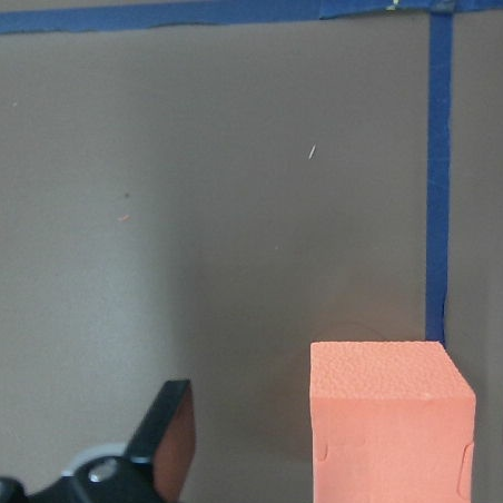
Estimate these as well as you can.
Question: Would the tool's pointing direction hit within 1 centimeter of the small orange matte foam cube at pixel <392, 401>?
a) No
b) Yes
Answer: a

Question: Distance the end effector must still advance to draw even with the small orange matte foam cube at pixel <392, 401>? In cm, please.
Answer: 2.4 centimeters

